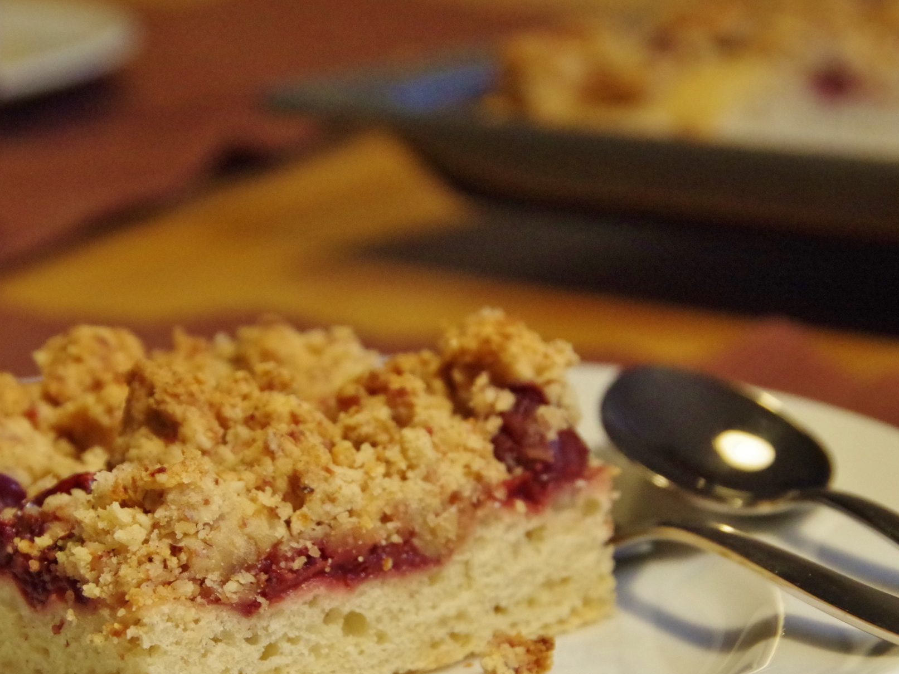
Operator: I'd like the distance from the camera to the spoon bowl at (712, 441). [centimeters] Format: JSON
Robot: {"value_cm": 39.3}
